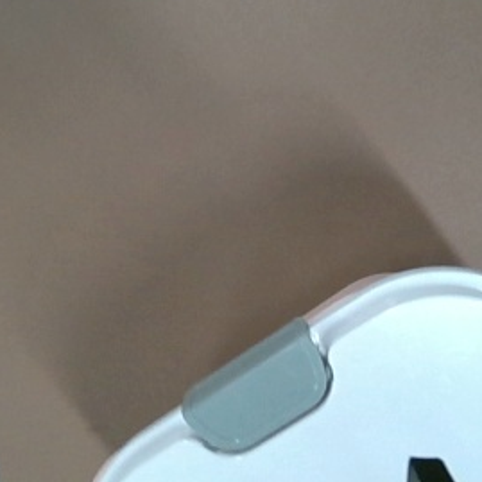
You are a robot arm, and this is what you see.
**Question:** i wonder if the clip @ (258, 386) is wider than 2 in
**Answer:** nope

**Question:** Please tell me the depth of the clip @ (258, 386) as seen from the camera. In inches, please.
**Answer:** 11.2

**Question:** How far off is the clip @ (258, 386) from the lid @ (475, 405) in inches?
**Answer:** 3.5

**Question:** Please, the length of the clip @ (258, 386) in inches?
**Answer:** 2.5

